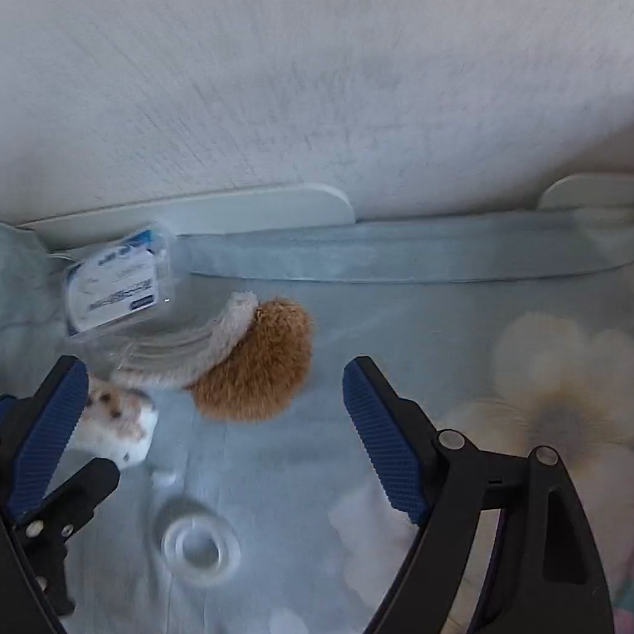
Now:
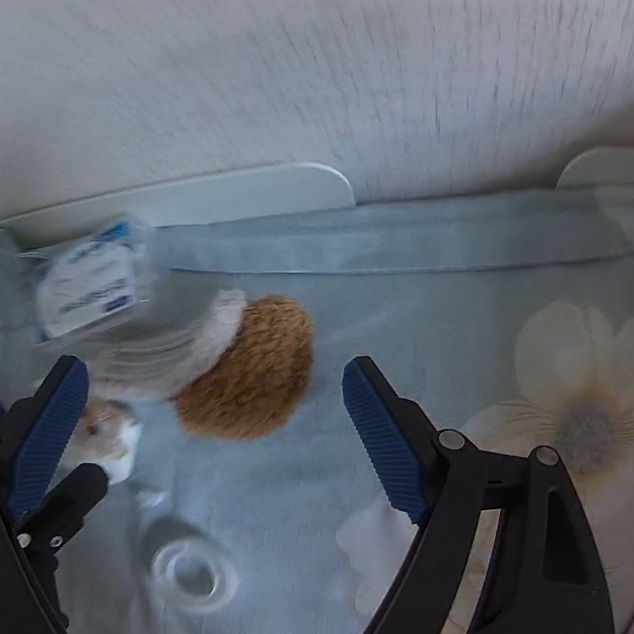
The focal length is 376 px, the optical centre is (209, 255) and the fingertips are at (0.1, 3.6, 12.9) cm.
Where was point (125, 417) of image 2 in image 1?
[144, 403]
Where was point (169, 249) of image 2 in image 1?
[189, 255]
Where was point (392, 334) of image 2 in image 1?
[384, 336]
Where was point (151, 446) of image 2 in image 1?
[167, 431]
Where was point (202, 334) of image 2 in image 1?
[218, 329]
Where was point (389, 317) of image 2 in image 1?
[381, 321]
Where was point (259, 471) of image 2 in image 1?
[264, 454]
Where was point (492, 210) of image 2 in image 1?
[478, 229]
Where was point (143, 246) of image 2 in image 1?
[164, 251]
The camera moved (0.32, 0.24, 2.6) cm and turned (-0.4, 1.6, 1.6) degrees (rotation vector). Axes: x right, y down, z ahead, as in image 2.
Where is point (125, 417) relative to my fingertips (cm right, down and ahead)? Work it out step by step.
Match in image 1: (144, 403)
Lens distortion: too large to triangulate
Depth by eye ≈ 20.1 cm
Right of the camera ≈ -4.9 cm
Down from the camera ≈ 9.4 cm
Offset = (right, down, depth) - fingertips = (-4.9, 9.4, 20.1) - (0.1, 3.6, 12.9) = (-5.0, 5.8, 7.2) cm
If I closed now, would that point be between the fingertips? no
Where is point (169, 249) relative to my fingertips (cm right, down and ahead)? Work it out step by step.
Match in image 1: (189, 255)
Lens distortion: small
With the camera's turn undone = (189, 255) rotated by (0.4, -1.6, -1.6) degrees = (178, 253)
Disparity in x = 178 - 169 = 9 px, too small to triangulate
Depth by eye ≈ 23.3 cm
Right of the camera = (x - centre x) × depth / focal length = (169 - 209) × 23.3 / 376 = -2.5 cm
Down from the camera = (y - centre y) × depth / focal length = (249 - 255) × 23.3 / 376 = -0.4 cm
Offset = (right, down, depth) - fingertips = (-2.5, -0.4, 23.3) - (0.1, 3.6, 12.9) = (-2.6, -4.0, 10.4) cm
If I closed now, would that point be between the fingertips? no
